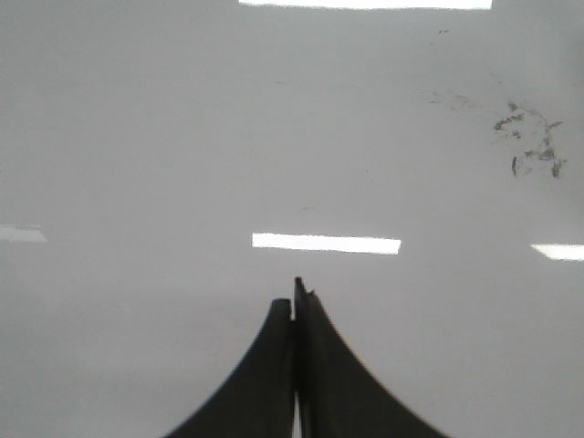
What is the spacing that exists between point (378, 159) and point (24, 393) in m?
0.308

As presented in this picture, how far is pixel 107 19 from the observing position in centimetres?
36.3

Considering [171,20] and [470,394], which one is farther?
[171,20]

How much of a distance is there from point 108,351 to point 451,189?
27.9 cm

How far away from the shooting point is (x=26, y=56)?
14.12 inches

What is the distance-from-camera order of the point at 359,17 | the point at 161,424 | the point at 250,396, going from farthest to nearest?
1. the point at 359,17
2. the point at 161,424
3. the point at 250,396

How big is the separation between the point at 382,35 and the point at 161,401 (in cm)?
32.3

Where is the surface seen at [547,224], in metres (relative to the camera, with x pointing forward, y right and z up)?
(0.336, 0.192, -0.012)

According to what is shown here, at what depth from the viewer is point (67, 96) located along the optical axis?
35.4 cm

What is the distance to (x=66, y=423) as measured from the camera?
31.9 cm

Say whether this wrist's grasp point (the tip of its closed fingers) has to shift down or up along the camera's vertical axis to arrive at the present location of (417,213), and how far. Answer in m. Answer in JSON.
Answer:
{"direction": "up", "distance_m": 0.029}

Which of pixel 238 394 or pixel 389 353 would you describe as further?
pixel 389 353

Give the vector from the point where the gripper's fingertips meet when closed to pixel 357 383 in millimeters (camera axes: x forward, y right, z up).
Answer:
(-42, 8, 3)

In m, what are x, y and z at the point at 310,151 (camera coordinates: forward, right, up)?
(0.346, 0.017, 0.044)

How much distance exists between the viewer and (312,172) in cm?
34.4

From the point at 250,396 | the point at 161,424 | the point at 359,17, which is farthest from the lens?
the point at 359,17

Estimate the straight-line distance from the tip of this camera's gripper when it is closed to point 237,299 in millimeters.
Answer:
221

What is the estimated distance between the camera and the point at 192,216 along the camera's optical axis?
0.340m

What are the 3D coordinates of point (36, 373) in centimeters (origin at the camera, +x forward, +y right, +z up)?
(32.4, -18.1, -11.8)

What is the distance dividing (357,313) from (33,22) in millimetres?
341

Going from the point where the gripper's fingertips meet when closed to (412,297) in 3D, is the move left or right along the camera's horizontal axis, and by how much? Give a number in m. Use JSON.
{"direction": "right", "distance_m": 0.087}

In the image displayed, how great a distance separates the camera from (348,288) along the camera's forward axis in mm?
331

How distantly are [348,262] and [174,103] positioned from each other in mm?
182

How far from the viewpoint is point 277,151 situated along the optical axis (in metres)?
0.346

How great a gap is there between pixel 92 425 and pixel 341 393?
0.313 metres

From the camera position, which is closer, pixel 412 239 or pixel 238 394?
pixel 238 394

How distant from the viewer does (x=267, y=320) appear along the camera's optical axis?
3.82 inches
